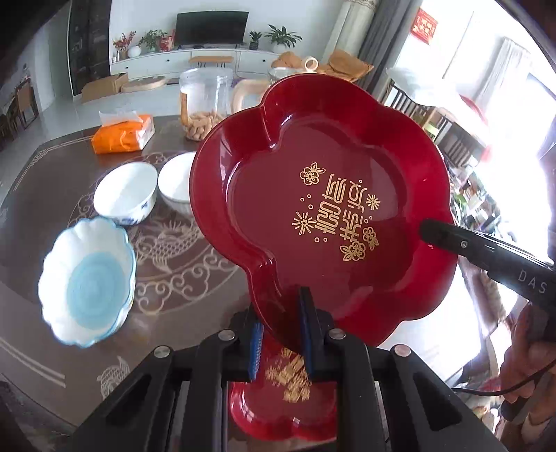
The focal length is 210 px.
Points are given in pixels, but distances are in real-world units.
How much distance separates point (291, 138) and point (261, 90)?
0.285 metres

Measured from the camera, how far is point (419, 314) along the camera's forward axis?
0.119 meters

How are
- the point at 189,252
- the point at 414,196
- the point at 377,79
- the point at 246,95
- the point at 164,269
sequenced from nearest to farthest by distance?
the point at 414,196 → the point at 164,269 → the point at 189,252 → the point at 246,95 → the point at 377,79

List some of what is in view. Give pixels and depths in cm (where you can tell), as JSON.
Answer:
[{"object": "large red flower-shaped plate", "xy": [323, 195], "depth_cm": 14.4}, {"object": "snack jar", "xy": [205, 104], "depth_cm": 35.9}, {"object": "orange tissue pack", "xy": [122, 134], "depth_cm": 32.8}, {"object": "blue-and-white scalloped bowl", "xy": [87, 282]}]

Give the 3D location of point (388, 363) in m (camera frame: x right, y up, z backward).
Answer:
(0.040, -0.046, -0.062)

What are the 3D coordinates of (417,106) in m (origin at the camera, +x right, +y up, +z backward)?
(1.255, 1.226, -1.389)

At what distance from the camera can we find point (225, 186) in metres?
0.124

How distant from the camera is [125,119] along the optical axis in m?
0.316

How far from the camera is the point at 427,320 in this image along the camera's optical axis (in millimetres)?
300

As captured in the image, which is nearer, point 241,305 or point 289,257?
point 289,257

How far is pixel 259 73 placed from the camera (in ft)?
6.664

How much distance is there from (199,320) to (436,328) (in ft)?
1.300

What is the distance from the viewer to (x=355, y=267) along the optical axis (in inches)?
5.59

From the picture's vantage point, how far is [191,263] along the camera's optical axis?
10.72 inches

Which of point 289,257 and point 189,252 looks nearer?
point 289,257

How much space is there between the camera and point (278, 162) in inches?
5.52

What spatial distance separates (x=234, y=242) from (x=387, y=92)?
2.487 m

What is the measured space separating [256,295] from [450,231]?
0.437ft
